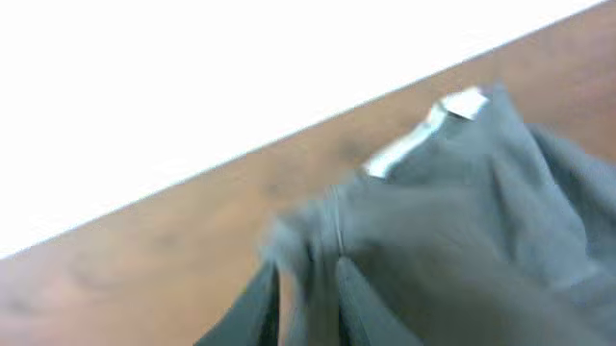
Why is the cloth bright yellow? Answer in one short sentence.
The cloth isn't yellow; it is a dull grey.
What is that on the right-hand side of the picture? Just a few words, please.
A crumpled piece of fabric
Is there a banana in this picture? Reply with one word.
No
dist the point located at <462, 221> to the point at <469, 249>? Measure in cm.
The distance separating the point located at <462, 221> and the point at <469, 249> is roughly 2.3 centimeters.
